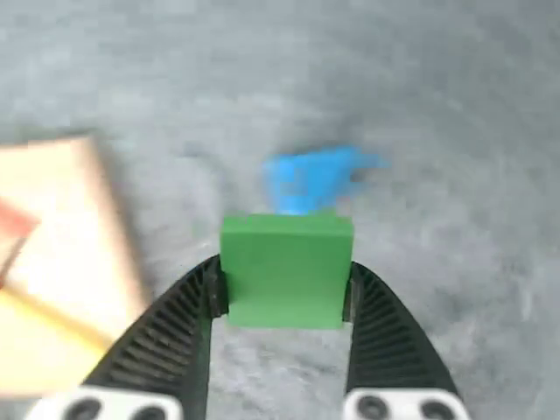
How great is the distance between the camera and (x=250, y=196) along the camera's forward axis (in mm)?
166

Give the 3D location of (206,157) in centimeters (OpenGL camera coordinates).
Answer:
(-3.4, 2.1, -16.0)

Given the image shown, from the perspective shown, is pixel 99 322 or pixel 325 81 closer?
pixel 325 81

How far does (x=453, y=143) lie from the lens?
156mm

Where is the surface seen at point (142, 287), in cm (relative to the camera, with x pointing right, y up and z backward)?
(-6.7, -3.5, -18.1)

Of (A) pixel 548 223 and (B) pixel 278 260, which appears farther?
(A) pixel 548 223

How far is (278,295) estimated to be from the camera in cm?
12.1

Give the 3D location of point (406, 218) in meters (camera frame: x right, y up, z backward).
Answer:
(0.050, -0.003, -0.168)

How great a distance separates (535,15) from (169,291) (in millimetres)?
154

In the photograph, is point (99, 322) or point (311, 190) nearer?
point (311, 190)

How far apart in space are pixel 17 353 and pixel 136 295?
2.64 inches

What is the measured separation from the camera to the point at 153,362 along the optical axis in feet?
0.277

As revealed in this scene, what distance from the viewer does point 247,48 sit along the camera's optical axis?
0.475 ft

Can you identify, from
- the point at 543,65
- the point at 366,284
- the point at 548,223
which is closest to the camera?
the point at 366,284

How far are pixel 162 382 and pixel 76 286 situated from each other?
12.1cm

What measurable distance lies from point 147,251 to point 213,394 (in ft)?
0.282

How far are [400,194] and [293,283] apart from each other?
2.75 inches

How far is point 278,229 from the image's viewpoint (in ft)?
0.371

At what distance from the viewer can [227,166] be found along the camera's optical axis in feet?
0.529

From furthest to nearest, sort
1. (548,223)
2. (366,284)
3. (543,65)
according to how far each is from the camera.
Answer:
1. (548,223)
2. (543,65)
3. (366,284)

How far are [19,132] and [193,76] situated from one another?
7.5 cm

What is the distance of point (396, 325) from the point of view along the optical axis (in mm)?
98

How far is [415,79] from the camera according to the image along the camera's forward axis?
0.485ft
